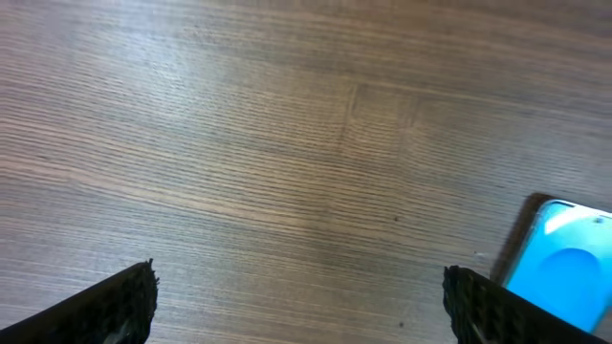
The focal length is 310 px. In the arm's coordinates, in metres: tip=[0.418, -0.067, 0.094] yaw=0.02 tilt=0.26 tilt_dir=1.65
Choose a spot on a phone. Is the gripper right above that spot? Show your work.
Phone: at (559, 272)
Going straight down, the gripper lands at: (307, 194)
Offset right in the image ~ 0.163 m
Offset up in the image ~ -0.048 m
Image right, in the arm's axes = (cos(yaw), sin(yaw)) = (cos(0.02), sin(0.02)) = (1.000, 0.020)
Image up, in the arm's axes = (-sin(yaw), cos(yaw)) = (-0.020, 1.000)
Move = offset right * image right + offset up * image up = 0.163 * (1.000, 0.020) + (-0.048) * (-0.020, 1.000) = (0.164, -0.045) m
Goal = tip + move = (0.418, -0.067) + (0.164, -0.045) = (0.582, -0.112) m
Distance to move = sqrt(0.164**2 + (-0.045)**2) = 0.170 m
Lined up (within 0.02 m)? 0.170 >= 0.02, so no
